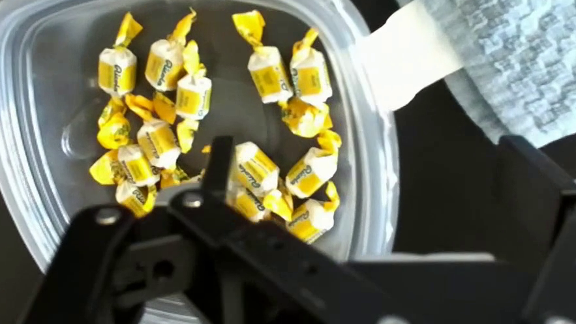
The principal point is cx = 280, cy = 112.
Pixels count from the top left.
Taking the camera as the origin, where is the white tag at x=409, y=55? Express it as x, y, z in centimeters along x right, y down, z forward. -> 5.5, -2.4, 20.3
